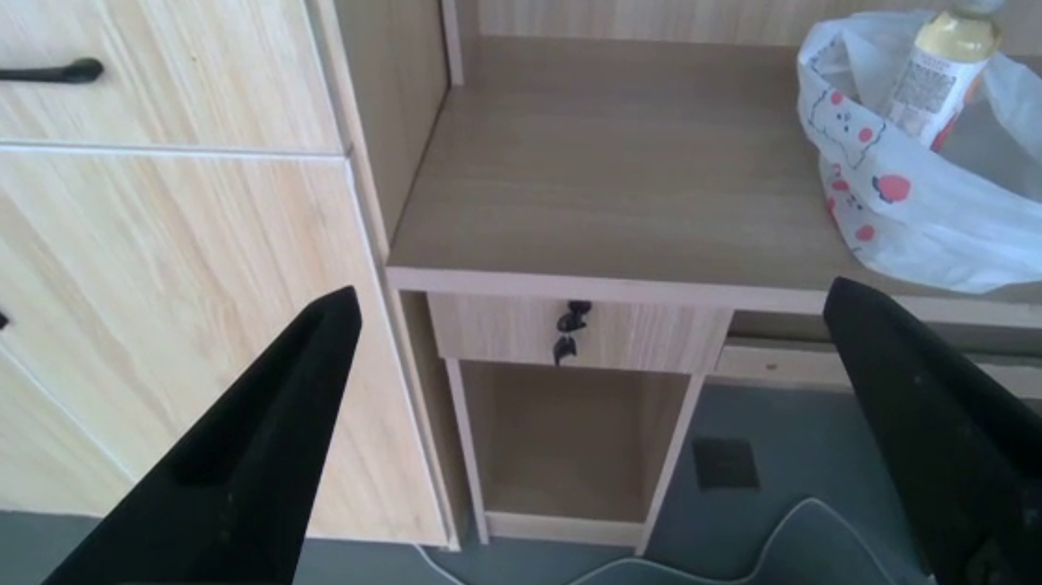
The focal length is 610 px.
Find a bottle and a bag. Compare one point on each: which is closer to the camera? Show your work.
Bottle: pixel (957, 40), depth ~ 54.0 cm
Bag: pixel (977, 217), depth ~ 48.3 cm
Comparison: 48.3 < 54.0
Closer: bag
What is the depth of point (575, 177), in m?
0.622
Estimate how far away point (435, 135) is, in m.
0.669
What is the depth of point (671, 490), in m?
1.124
